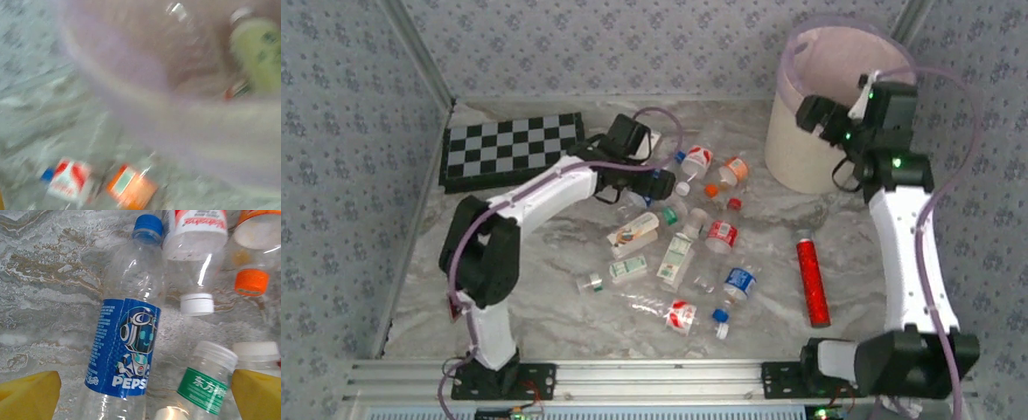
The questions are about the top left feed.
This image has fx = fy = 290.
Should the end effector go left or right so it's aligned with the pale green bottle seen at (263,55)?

Right.

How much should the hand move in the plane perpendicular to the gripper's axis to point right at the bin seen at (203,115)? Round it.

Right 0.02 meters / up 0.01 meters.

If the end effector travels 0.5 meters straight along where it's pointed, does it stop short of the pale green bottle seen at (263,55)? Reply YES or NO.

NO.

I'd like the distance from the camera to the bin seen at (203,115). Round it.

0.12 meters.

